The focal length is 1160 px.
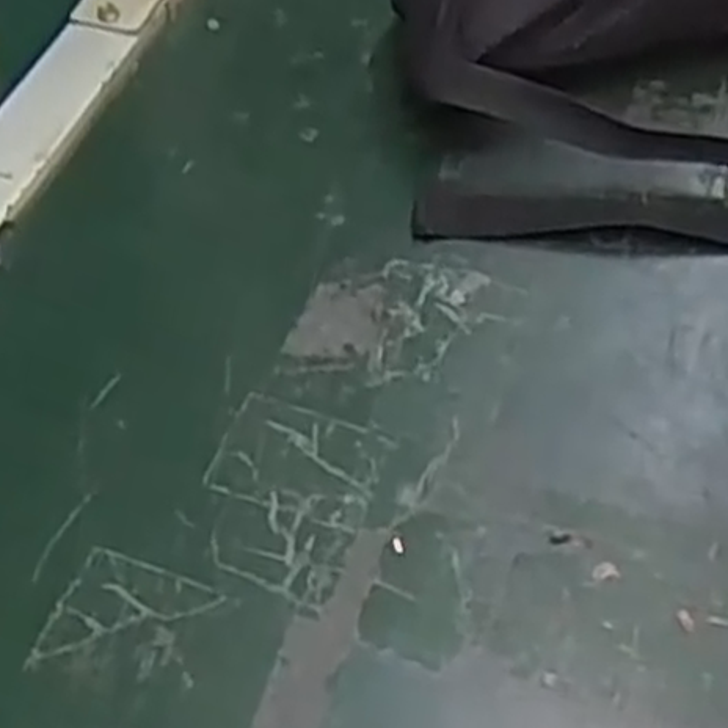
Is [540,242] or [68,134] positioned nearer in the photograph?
[540,242]

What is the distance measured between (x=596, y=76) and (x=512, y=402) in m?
0.185

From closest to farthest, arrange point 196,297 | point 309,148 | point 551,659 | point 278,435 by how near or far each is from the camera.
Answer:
point 551,659 < point 278,435 < point 196,297 < point 309,148

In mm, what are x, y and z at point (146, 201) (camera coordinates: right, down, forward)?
(-99, -74, 527)

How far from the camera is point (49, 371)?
469mm

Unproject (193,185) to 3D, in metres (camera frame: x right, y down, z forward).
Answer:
(-0.079, -0.082, 0.533)

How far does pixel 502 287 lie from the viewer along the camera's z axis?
482mm

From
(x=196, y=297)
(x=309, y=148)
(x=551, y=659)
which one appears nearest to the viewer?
(x=551, y=659)

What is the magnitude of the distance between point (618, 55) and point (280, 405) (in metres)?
0.239

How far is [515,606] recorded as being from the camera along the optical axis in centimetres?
39.5

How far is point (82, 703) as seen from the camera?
1.251 feet

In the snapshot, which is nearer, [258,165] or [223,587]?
[223,587]

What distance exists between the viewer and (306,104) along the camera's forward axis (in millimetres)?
563

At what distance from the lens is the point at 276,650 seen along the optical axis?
1.272 ft

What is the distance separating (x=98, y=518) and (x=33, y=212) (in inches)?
6.36

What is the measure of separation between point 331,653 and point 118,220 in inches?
9.03

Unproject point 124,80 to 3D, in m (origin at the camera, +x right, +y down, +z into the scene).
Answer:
(-0.118, -0.140, 0.572)

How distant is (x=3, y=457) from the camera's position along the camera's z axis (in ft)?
1.455

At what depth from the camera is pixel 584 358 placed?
45.7cm

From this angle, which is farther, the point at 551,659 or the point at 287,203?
the point at 287,203

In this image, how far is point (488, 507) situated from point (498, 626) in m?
0.047

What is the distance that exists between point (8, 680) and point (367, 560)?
127 millimetres

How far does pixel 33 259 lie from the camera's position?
501 mm
